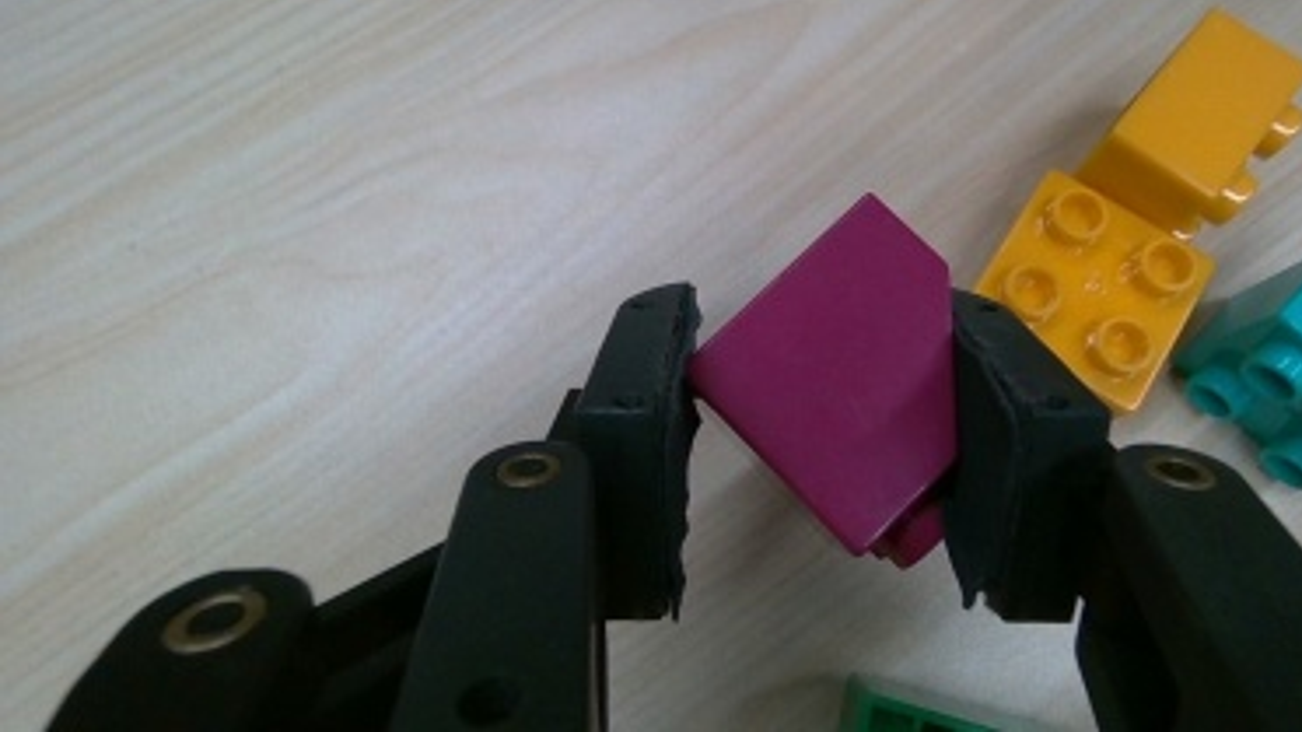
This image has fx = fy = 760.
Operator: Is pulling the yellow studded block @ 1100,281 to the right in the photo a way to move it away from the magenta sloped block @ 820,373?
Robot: yes
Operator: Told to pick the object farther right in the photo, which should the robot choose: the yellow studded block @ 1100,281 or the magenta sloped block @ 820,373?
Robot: the yellow studded block
